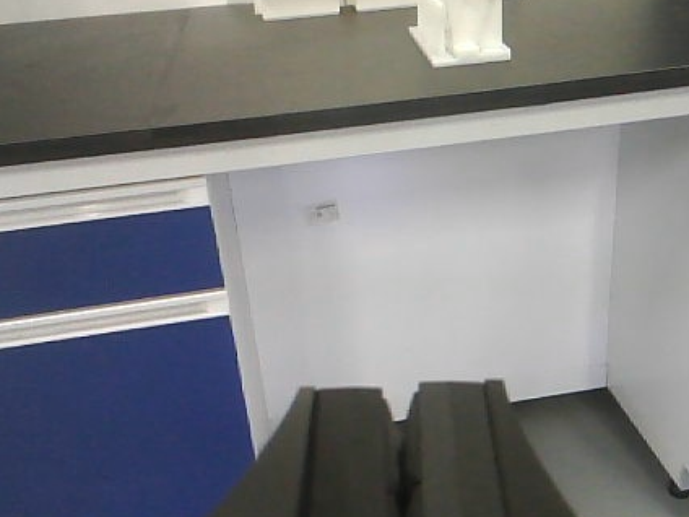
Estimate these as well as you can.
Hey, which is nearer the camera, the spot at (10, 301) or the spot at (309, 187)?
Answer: It's the spot at (10, 301).
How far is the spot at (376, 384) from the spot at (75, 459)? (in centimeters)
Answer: My estimate is 62.0 cm.
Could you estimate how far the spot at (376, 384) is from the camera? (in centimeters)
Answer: Around 152.9 cm.
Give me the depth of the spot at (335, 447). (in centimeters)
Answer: The spot at (335, 447) sits about 9.8 cm away.
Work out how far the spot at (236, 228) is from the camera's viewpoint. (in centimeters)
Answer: About 134.9 cm from the camera.
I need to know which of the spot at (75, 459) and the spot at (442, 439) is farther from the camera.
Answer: It would be the spot at (75, 459).
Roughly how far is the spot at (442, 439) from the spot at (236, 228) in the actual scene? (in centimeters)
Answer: It's about 126.8 cm.
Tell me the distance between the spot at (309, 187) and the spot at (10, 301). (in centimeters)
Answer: Looks like 52.5 cm.
